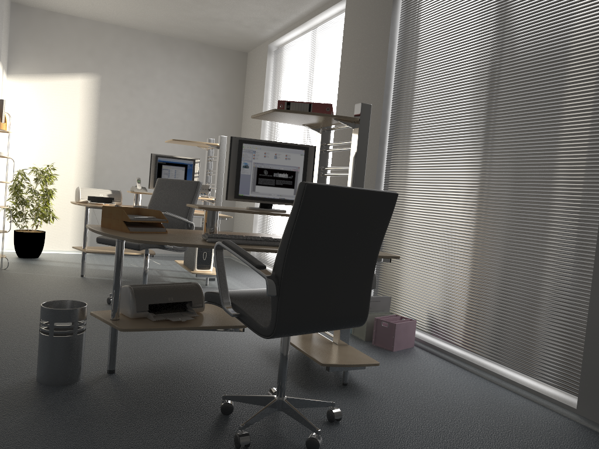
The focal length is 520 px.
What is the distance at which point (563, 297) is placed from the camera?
110 inches

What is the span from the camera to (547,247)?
289cm

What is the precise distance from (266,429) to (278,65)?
5333mm

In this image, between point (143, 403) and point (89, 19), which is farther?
point (89, 19)

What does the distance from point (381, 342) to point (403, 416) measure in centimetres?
115

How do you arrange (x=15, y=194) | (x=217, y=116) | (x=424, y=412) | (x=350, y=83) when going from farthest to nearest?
1. (x=217, y=116)
2. (x=15, y=194)
3. (x=350, y=83)
4. (x=424, y=412)

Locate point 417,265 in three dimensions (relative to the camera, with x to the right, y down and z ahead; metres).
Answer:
(0.89, 0.31, 3.90)

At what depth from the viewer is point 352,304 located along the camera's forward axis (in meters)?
2.12

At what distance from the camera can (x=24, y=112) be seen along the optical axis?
20.8ft

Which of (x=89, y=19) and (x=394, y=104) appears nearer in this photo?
(x=394, y=104)

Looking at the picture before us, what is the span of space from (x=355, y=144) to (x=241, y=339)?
1.51 meters

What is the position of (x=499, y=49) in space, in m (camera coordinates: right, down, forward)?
(1.27, -1.11, 3.29)

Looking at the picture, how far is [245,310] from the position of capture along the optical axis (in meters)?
2.07

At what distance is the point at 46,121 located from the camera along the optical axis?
6461 mm

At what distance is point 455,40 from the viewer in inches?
144

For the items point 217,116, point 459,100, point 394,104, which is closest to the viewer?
point 459,100

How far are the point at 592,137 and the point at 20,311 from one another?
381 centimetres

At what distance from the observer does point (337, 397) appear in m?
2.62

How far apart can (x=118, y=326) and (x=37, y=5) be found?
5.32m

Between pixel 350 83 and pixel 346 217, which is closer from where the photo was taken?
pixel 346 217

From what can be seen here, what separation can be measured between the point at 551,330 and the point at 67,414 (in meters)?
2.46

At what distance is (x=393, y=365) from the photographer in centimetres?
323

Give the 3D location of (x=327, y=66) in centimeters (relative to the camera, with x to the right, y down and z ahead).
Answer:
(29, -164, 538)
